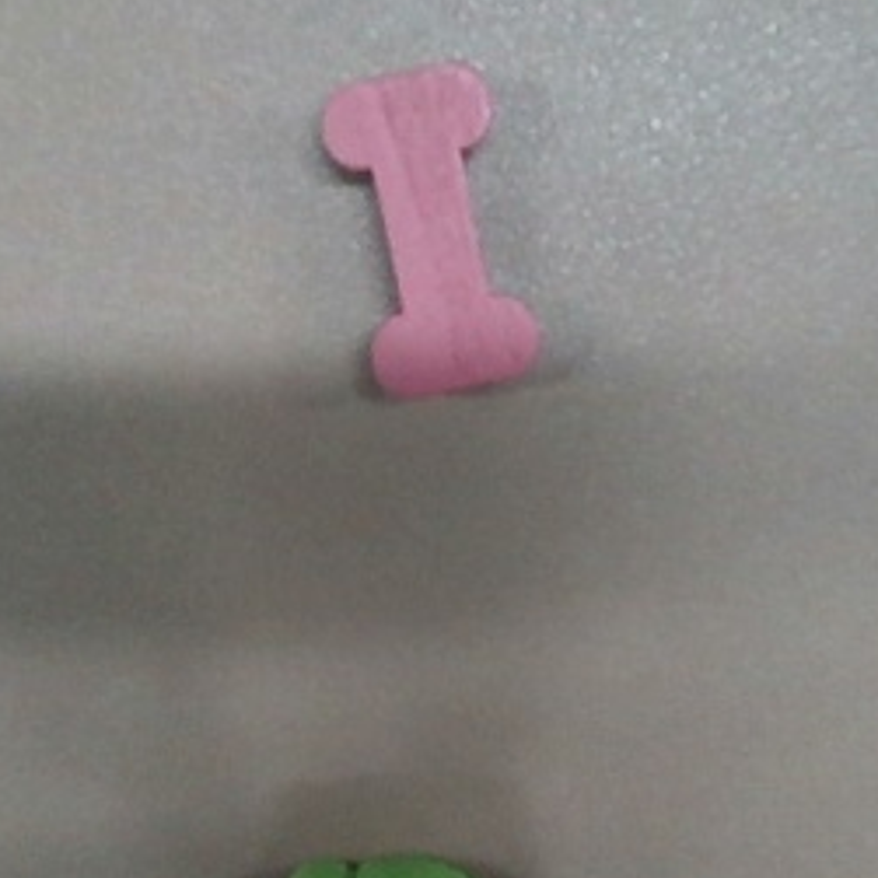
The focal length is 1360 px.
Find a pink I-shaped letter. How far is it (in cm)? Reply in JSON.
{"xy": [404, 127], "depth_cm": 13.5}
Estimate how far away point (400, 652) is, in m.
0.150
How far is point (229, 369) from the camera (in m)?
0.145
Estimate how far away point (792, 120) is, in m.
0.142
